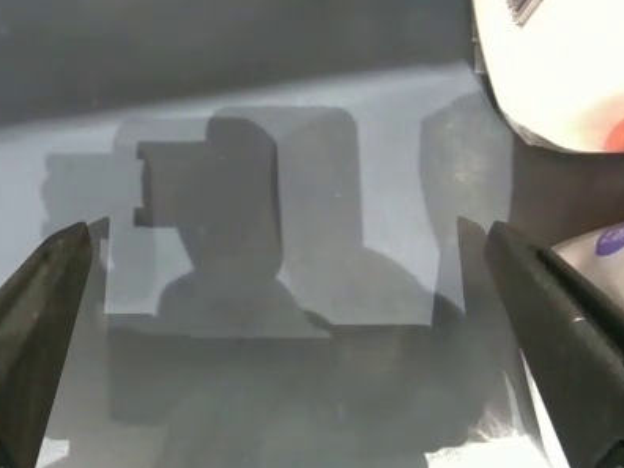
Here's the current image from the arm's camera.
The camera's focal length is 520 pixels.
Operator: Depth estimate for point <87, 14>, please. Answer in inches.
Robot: 6 inches.
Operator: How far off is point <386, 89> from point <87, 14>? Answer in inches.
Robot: 4 inches.
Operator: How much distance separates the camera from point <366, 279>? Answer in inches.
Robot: 6 inches.
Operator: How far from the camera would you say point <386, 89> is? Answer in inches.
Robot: 6 inches.
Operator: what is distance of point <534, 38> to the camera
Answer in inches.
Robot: 5 inches.
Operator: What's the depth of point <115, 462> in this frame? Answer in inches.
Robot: 5 inches.
